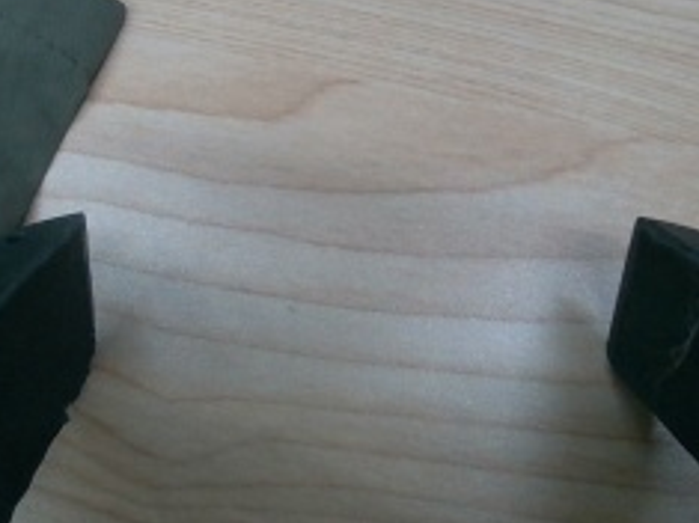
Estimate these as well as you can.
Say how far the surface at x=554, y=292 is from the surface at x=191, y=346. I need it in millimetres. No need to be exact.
The 3D distance between the surface at x=554, y=292 and the surface at x=191, y=346 comes to 59 mm.
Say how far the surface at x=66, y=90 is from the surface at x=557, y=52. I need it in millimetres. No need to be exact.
The 3D distance between the surface at x=66, y=90 and the surface at x=557, y=52 comes to 96 mm.
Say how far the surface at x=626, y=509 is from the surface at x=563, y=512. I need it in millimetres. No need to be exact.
The 3D distance between the surface at x=626, y=509 and the surface at x=563, y=512 comes to 9 mm.
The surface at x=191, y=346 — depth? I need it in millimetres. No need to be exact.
The surface at x=191, y=346 has a depth from the camera of 101 mm.
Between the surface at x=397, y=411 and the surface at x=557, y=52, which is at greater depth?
Of the surface at x=397, y=411 and the surface at x=557, y=52, the camera is farther from the surface at x=557, y=52.
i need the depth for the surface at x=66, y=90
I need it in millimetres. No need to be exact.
The distance between the lens and the surface at x=66, y=90 is 115 mm.
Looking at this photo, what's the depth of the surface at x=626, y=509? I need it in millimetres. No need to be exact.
From the viewpoint of this photo, the surface at x=626, y=509 is 97 mm away.
